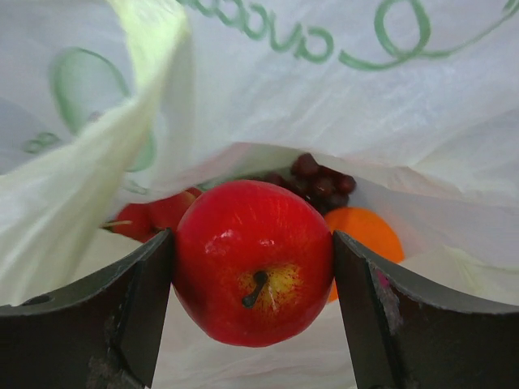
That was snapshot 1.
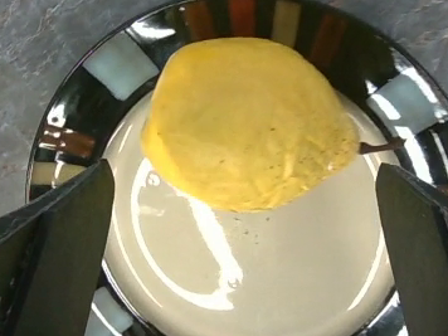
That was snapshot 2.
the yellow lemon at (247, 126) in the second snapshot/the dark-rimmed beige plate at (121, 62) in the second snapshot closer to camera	the yellow lemon
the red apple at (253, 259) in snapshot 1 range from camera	121 mm
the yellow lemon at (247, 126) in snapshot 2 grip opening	71 mm
